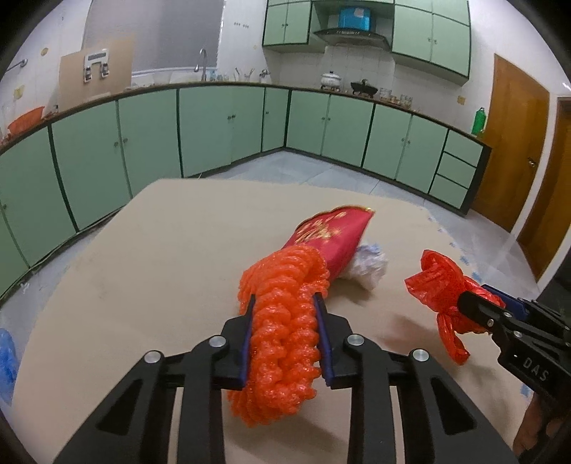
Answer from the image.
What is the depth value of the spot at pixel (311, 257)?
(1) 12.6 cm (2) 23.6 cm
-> (1)
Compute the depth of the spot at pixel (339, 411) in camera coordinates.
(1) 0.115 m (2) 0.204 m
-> (1)
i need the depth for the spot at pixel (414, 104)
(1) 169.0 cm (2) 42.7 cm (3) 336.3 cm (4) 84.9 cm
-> (1)
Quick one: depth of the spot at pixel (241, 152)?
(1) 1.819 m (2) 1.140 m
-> (1)
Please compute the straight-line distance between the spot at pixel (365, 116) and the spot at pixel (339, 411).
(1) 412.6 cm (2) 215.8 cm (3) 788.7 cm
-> (2)
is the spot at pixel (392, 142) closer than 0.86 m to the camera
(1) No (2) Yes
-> (1)
